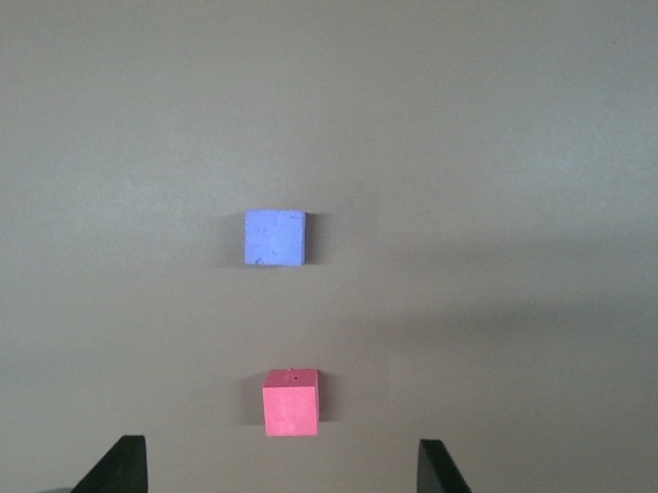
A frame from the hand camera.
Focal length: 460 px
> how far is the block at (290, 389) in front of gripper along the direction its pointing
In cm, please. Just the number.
35.0
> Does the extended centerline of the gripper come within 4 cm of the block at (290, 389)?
nope
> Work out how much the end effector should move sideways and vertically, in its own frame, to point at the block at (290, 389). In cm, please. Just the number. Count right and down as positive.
-1.4, 8.0
